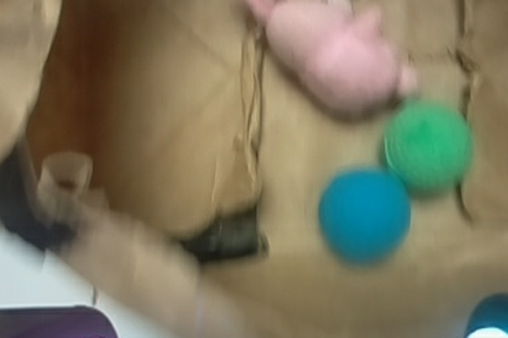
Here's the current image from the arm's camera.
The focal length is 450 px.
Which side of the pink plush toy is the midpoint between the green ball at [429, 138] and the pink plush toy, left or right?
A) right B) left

A

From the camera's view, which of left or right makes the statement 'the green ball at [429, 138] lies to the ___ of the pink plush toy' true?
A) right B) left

A

